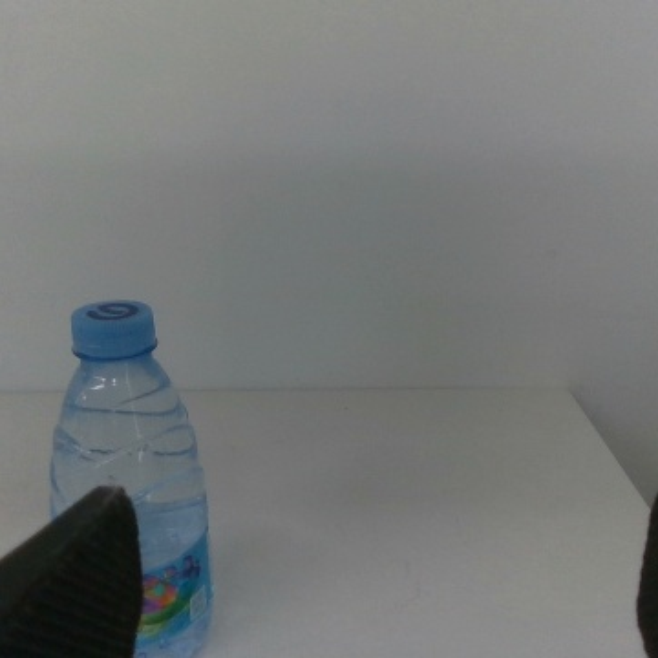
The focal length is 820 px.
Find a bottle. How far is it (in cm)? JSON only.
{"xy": [123, 435], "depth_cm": 32.2}
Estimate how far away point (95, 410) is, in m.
0.322
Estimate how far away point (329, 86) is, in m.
0.566
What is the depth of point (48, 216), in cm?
59.1
